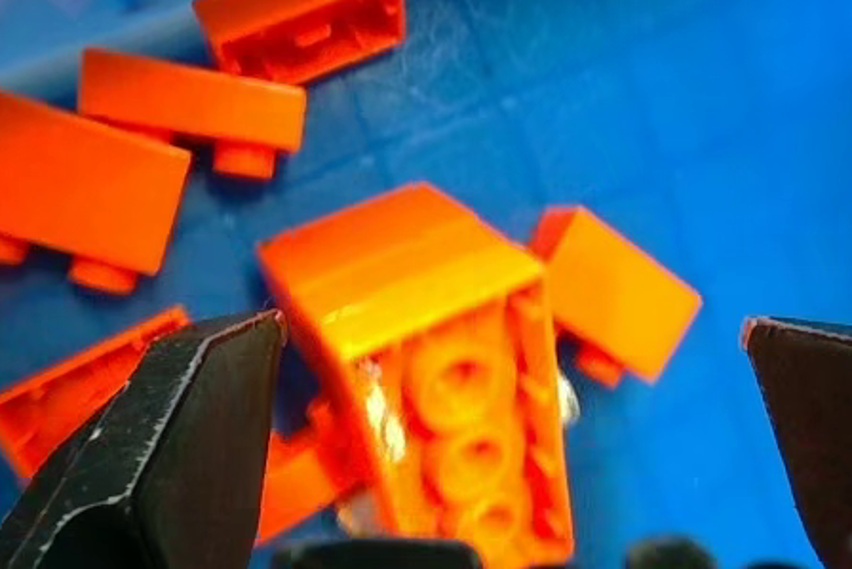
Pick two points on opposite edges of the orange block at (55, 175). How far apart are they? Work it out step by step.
Actual size ≈ 2.1 cm
Edge pixels: (36, 241), (74, 114)
Apparent size = √((74 - 36)² + (241 - 114)²) = 133 px
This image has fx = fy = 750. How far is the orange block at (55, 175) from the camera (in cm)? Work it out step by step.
Depth = focal length × actual size / apparent size = 750 × 2.1 / 133 = 11.8 cm
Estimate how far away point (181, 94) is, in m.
0.121
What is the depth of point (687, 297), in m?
0.152
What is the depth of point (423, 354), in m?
0.116
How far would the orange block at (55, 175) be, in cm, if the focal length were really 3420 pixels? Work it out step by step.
Depth = focal length × actual size / apparent size = 3420 × 2.1 / 133 = 54.0 cm
